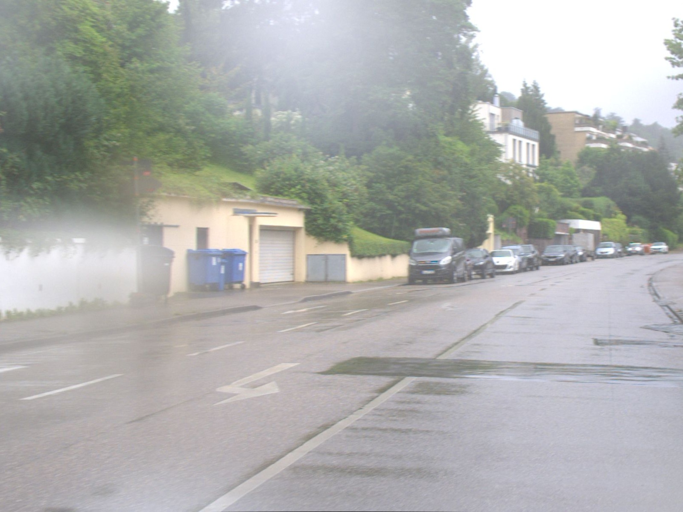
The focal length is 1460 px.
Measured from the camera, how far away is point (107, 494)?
871cm

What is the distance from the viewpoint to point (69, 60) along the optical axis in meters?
33.0

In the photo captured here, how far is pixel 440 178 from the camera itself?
73475 mm

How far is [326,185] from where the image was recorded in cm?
5892

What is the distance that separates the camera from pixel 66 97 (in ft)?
101

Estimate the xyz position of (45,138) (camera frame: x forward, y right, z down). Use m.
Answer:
(30.26, -6.15, -2.42)

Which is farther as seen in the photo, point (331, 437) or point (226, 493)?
point (331, 437)

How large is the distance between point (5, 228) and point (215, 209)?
791 inches

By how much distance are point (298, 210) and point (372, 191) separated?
28.6 feet

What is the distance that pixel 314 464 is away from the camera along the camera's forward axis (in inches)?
389

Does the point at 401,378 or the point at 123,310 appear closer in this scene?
the point at 401,378

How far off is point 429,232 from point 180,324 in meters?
33.0

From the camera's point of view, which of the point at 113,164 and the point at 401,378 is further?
the point at 113,164

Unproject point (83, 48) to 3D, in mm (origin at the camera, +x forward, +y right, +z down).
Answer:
(36591, -6470, -5183)

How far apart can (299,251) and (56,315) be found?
28255 mm

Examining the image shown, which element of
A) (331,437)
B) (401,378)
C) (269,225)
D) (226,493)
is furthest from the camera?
(269,225)

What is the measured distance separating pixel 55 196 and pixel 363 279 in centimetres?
2991

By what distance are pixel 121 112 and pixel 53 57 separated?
8.36 feet

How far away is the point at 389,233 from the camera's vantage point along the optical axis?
70.1m

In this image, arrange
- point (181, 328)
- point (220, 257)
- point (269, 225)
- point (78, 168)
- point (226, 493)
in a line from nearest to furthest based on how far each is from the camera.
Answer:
point (226, 493), point (181, 328), point (78, 168), point (220, 257), point (269, 225)

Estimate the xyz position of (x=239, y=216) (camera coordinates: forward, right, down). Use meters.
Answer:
(49.42, -3.44, -1.34)

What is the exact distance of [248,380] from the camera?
1580 centimetres

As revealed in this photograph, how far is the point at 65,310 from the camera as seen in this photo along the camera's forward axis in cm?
3041
